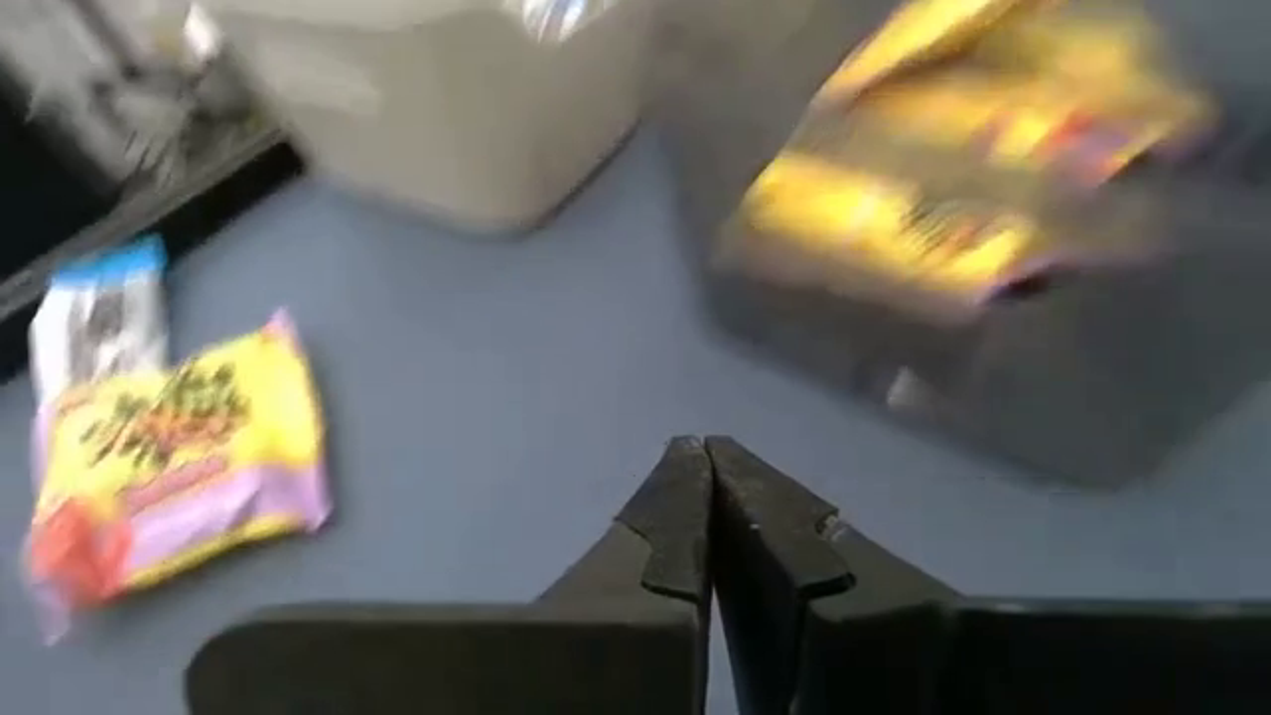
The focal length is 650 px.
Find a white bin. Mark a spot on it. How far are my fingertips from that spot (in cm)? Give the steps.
Where the fingertips would meet: at (700, 477), depth ≈ 11.0 cm
White bin: at (457, 102), depth ≈ 18.5 cm
Ahead = object depth − fingertip depth = 18.5 − 11.0 = 7.5 cm
Right of the fingertips ≈ -6.3 cm
Down from the fingertips ≈ -9.5 cm
Total distance = √(ahead² + right² + down²) = √(7.5² + (-6.3)² + (-9.5)²) = 13.6 cm
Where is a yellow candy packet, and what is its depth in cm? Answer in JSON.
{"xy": [179, 453], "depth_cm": 16.9}
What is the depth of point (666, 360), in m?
0.184
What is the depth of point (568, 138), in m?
0.218
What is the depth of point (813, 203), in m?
0.179
